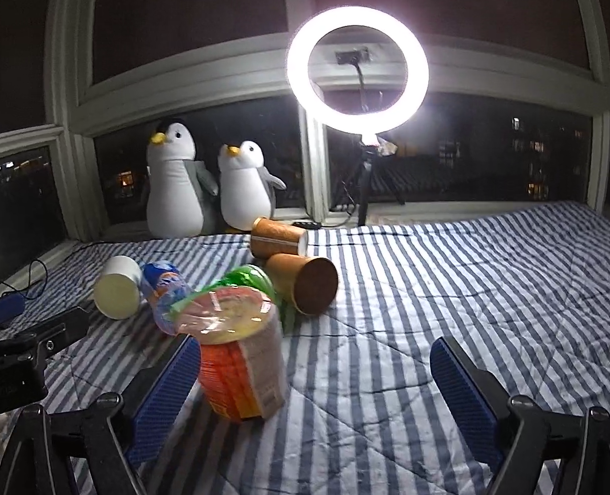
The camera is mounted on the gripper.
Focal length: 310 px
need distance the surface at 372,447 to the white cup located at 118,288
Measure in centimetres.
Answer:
About 38.3 cm apart.
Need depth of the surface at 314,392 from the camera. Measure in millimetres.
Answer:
262 mm from the camera.
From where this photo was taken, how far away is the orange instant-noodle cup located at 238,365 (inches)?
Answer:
I'd estimate 8.2 in.
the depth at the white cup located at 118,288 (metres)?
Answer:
0.384 m or so.
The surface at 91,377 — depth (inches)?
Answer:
I'd estimate 10.8 in.
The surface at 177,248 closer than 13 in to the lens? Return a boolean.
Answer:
false
